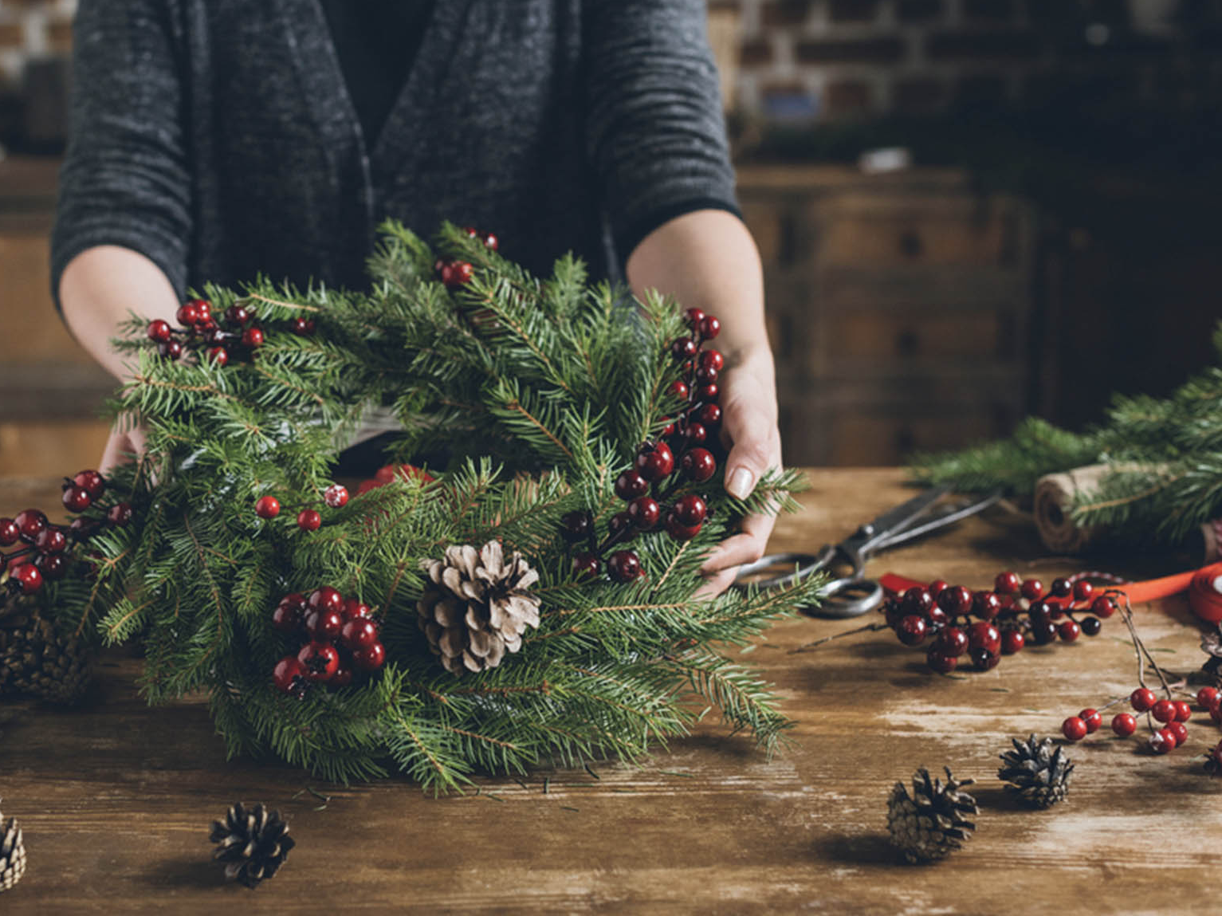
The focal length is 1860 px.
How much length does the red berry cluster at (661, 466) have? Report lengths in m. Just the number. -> 0.134
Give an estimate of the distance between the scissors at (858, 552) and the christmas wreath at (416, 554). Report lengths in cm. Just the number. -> 33.2
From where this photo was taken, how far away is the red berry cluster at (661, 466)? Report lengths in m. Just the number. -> 0.897
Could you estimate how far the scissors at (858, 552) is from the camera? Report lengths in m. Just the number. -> 1.110
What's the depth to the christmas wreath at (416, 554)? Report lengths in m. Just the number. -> 0.902
